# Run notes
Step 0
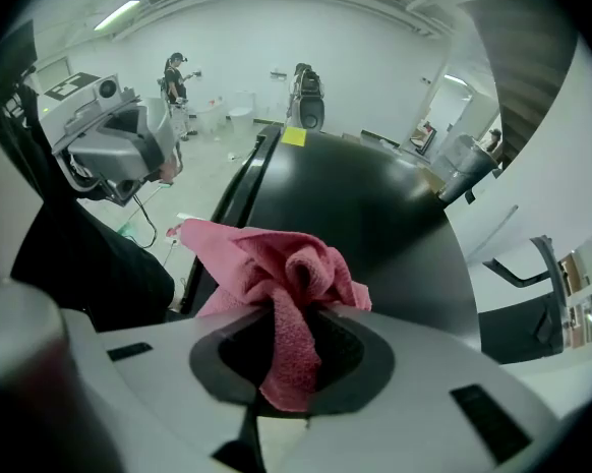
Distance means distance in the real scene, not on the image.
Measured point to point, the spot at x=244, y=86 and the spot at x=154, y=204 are 2.7 meters apart.
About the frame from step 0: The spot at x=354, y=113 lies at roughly 2.4 meters from the camera.
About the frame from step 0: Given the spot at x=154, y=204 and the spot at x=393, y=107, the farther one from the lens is the spot at x=393, y=107.
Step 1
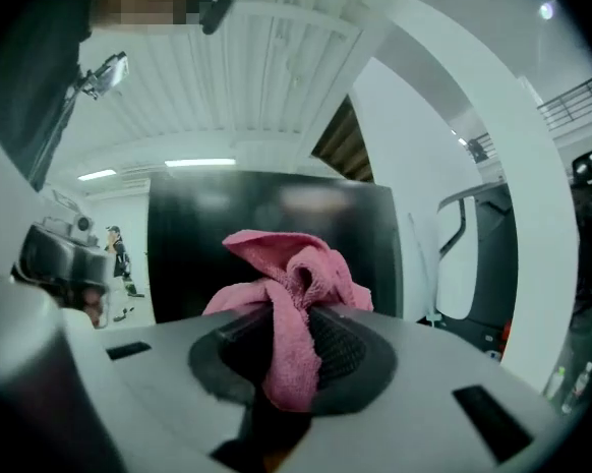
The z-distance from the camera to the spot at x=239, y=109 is 1.6 meters.
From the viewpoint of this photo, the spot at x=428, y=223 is 1.1 meters away.
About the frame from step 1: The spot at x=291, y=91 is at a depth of 1.4 meters.
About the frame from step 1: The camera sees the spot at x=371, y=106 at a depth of 1.1 meters.
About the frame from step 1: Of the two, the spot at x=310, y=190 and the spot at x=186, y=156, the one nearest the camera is the spot at x=310, y=190.
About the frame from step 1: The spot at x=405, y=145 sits 1.2 meters from the camera.
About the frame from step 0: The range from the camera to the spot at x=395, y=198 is 0.2 meters.
